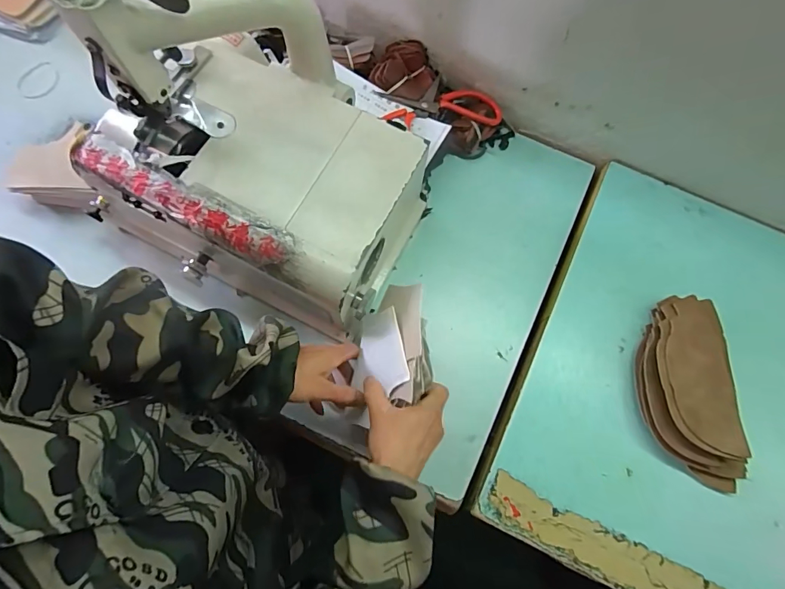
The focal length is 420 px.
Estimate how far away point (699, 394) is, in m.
0.475
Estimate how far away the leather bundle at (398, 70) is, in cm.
61.0
